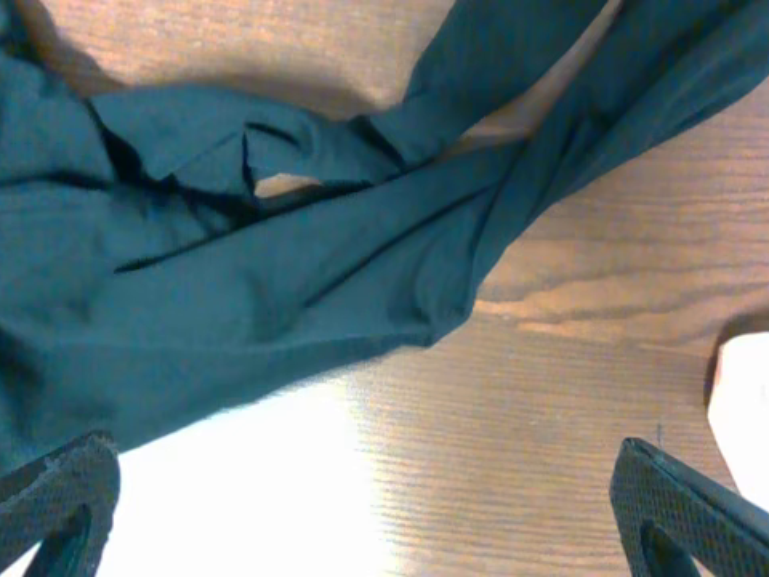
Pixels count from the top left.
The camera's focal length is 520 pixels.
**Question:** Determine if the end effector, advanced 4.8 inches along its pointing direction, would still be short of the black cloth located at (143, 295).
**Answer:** yes

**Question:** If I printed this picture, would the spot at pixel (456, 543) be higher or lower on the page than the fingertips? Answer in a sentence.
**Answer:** In the picture, the spot at pixel (456, 543) appears lower than the fingertips.

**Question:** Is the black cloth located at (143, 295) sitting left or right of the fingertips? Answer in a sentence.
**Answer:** Relative to the gripper, the black cloth located at (143, 295) is on the left.

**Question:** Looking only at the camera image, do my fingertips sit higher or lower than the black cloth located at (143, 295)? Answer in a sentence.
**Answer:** In the camera image, the fingertips appear lower than the black cloth located at (143, 295).

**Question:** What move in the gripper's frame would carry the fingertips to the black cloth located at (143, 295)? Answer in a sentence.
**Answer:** The TCP reaches the black cloth located at (143, 295) after a tool-frame translation of 5.1 inches left, 2.2 inches down and 7.7 inches forward.

